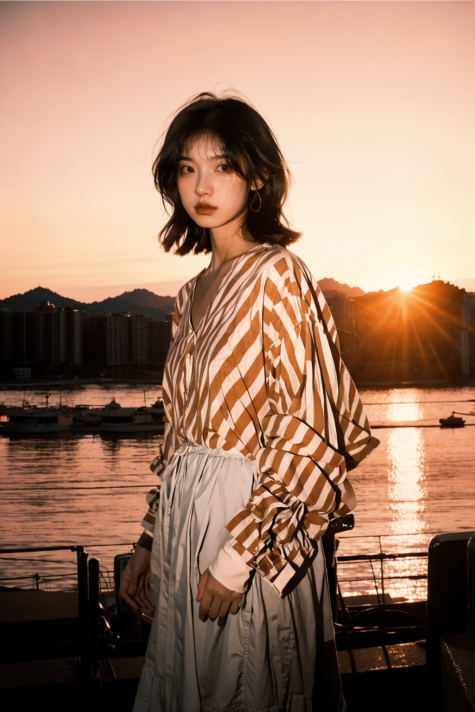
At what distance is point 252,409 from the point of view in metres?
0.71

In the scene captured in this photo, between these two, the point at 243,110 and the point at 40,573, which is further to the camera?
the point at 40,573

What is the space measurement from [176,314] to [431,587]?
3.80ft

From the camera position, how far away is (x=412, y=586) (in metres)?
29.8

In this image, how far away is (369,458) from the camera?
45.5m

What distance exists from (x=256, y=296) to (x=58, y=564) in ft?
114

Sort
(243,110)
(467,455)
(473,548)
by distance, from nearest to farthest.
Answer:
(243,110) < (473,548) < (467,455)

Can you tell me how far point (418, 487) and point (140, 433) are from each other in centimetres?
2217

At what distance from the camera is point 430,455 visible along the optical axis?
4584 centimetres

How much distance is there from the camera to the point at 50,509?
112 feet

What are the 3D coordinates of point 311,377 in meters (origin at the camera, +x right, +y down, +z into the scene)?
(0.09, 0.02, 0.67)

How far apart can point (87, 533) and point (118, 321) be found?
47.9ft

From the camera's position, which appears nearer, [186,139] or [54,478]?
[186,139]

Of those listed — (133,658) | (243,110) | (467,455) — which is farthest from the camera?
(467,455)

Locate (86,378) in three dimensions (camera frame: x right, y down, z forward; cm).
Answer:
(-1081, 161, 4050)

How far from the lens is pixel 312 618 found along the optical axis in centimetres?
69

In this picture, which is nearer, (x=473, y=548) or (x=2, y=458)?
(x=473, y=548)

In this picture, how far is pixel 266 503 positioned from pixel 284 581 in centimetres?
9

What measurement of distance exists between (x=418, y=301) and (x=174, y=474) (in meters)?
32.4

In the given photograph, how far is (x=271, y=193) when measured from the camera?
857 mm

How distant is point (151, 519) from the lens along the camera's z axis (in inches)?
34.3

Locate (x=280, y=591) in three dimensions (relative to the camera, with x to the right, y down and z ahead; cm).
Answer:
(5, 26, 63)

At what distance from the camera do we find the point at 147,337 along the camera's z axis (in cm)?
3841
